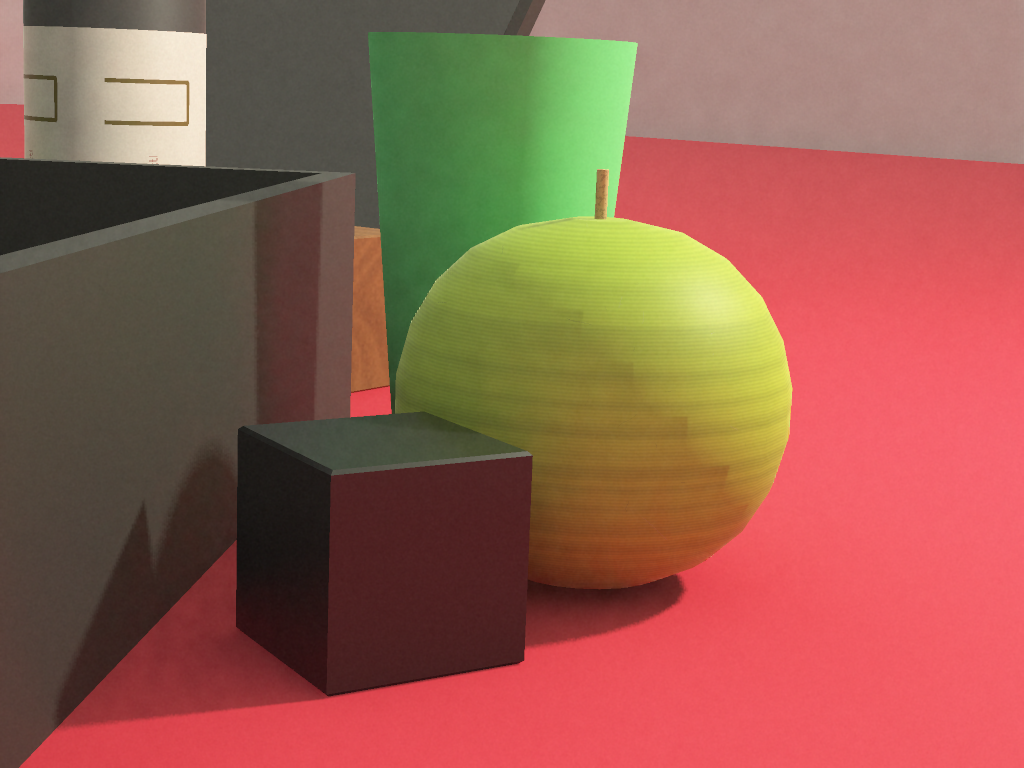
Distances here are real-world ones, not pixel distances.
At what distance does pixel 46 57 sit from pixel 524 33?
1.230 feet

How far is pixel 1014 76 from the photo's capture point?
105.62 inches

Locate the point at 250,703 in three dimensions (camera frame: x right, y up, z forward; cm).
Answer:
(-4.4, -5.3, 28.3)

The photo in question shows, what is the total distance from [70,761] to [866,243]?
3.244 feet

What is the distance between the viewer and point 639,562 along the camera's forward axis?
33.2 cm

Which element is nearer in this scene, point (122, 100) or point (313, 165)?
point (122, 100)

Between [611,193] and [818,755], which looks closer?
[818,755]

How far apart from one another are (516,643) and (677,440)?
0.161ft

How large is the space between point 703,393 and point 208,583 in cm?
11.0

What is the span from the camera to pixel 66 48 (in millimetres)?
544

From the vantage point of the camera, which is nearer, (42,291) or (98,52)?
(42,291)

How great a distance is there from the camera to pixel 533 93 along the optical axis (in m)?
0.385

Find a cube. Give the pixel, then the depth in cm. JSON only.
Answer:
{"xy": [382, 548], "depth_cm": 28.7}

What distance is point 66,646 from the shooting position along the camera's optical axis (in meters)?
0.272

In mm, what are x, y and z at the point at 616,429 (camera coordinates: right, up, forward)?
(20, -8, 316)

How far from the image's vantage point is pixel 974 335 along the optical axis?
0.750 metres

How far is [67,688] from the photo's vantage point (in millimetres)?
274

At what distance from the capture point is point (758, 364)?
1.085 ft
